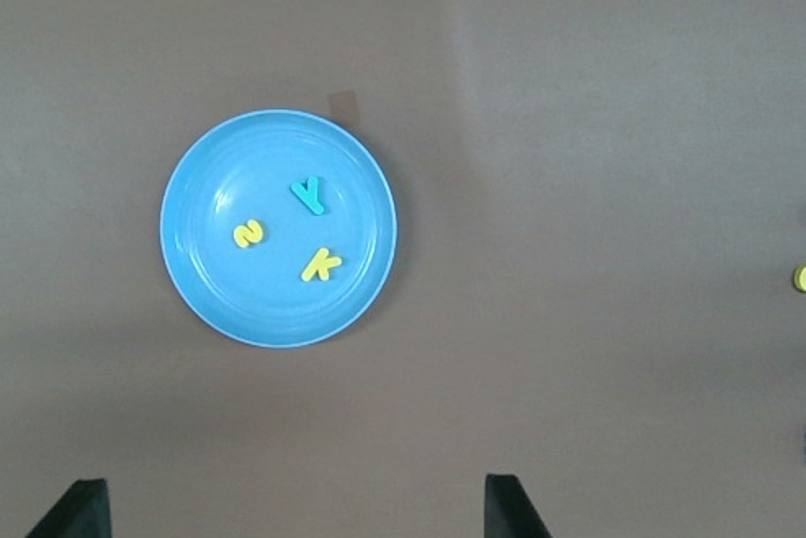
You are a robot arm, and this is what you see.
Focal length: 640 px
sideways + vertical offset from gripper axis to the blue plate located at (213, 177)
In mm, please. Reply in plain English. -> Just 98 mm left and 90 mm up.
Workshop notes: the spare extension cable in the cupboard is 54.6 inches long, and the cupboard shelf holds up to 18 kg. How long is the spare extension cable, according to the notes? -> 54.6 inches
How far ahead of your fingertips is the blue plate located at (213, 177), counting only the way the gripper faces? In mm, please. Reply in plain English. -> 384 mm more.
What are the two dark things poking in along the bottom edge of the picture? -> They look like the tips of the gripper's fingers.
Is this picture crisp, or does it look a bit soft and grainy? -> A bit soft and grainy
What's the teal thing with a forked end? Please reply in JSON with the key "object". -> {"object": "letter Y"}
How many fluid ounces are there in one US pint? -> There are 16 US fluid ounces in one US pint.
